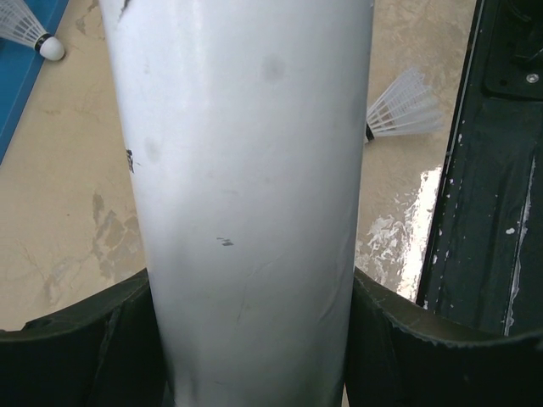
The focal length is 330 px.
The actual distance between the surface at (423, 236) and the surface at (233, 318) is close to 25 cm.
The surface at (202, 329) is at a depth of 8 cm.
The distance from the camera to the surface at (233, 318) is 8 cm.
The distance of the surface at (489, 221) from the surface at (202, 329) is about 28 cm.
